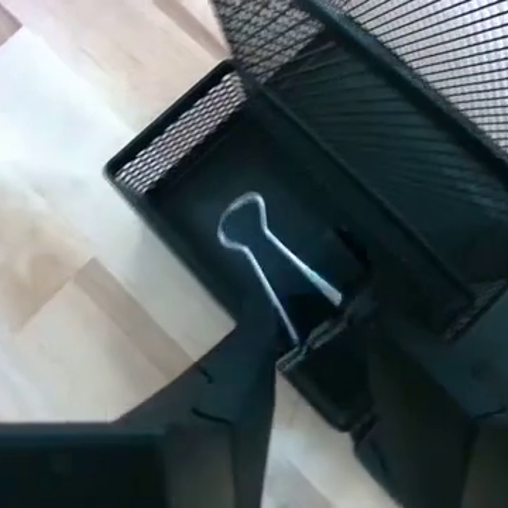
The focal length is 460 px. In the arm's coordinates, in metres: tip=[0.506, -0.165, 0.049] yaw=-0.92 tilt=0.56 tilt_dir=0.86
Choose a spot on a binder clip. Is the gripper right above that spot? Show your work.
Binder clip: at (281, 288)
Spot straight below the gripper: (335, 334)
Gap right in the image ≈ -0.018 m
Gap up in the image ≈ 0.015 m
Image right, in the arm's axes = (cos(yaw), sin(yaw)) = (cos(-0.92), sin(-0.92)) = (0.606, -0.796)
Image up, in the arm's axes = (-sin(yaw), cos(yaw)) = (0.796, 0.606)
Move = gap right * image right + gap up * image up = -0.018 * (0.606, -0.796) + 0.015 * (0.796, 0.606) = (0.001, 0.023) m
Goal = tip + move = (0.506, -0.165) + (0.001, 0.023) = (0.507, -0.142) m
Length of the move = sqrt(0.001^2 + 0.023^2) = 0.023 m
Lined up (within 0.02 m)? 0.023 >= 0.02, so no
